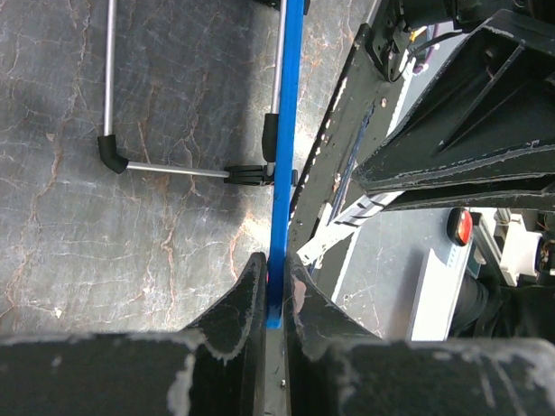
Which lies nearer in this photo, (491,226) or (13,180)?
(13,180)

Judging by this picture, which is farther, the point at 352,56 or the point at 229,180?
the point at 352,56

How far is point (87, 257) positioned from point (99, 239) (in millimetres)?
13

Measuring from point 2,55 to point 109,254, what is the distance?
0.127 meters

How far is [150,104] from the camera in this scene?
26.7cm

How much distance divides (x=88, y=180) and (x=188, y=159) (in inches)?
2.93

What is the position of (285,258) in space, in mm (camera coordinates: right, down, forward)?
(3, 18, 136)

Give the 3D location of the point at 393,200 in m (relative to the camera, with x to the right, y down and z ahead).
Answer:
(0.052, -0.003, 0.174)

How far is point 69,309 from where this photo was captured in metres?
0.243

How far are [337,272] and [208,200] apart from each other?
20.8 centimetres

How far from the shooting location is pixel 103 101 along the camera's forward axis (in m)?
0.244

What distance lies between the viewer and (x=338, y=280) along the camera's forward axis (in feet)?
1.514

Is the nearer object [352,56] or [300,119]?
[300,119]

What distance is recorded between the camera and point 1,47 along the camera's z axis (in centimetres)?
20.3

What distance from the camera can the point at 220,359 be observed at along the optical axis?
4.3 centimetres

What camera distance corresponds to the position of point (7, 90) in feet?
0.681

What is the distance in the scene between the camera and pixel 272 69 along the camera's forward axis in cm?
34.8

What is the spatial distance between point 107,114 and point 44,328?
0.447 feet

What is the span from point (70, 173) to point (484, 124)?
22.1cm

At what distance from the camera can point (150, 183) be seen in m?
0.273

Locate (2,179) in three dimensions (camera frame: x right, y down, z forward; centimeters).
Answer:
(-14.8, -1.6, 21.0)

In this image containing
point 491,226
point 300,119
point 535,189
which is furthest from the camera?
point 491,226

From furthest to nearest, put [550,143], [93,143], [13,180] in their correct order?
1. [93,143]
2. [13,180]
3. [550,143]
